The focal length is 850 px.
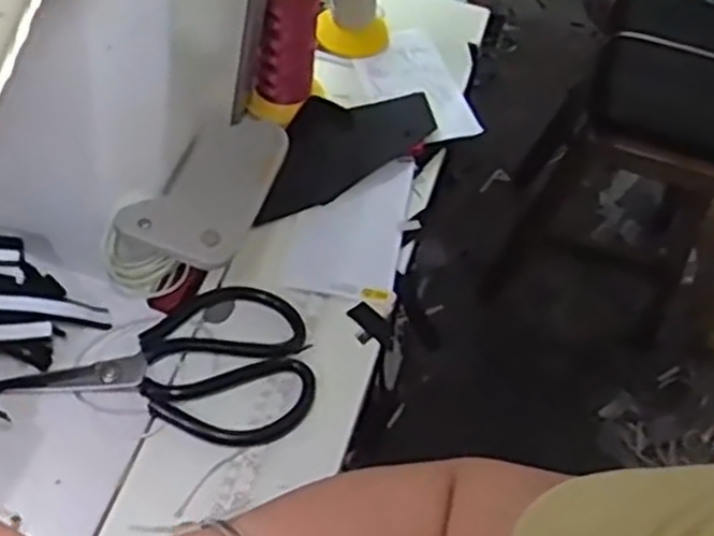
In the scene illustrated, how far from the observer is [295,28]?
1.949ft

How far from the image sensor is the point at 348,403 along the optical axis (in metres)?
0.536

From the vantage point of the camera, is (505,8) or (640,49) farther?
(505,8)

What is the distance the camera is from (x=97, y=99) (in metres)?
0.413

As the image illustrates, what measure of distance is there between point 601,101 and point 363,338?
85.3cm

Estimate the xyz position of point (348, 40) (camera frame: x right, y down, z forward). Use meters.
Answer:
(-0.007, -0.188, 0.696)

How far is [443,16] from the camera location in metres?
0.729

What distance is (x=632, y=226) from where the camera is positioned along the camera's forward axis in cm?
149.2

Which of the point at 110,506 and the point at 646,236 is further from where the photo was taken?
the point at 646,236

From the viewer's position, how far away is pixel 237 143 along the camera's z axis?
512mm

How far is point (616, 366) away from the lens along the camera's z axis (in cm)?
137.3

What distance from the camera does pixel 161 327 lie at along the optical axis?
544 mm

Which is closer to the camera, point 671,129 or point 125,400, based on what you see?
point 125,400

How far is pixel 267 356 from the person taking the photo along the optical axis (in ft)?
1.778

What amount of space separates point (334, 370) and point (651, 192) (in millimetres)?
1113

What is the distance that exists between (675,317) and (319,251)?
3.254 ft

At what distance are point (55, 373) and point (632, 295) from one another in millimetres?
1096

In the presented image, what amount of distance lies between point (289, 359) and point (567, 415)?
877mm

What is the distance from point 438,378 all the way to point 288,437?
0.834 meters

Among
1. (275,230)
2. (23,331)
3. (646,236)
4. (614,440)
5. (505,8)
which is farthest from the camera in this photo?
(505,8)

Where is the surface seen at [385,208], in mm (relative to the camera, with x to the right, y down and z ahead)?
(21, -43, 609)

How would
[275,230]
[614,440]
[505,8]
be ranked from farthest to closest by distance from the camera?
[505,8] → [614,440] → [275,230]

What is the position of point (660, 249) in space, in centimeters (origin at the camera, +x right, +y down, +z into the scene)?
(53.4, -3.2, 149.5)
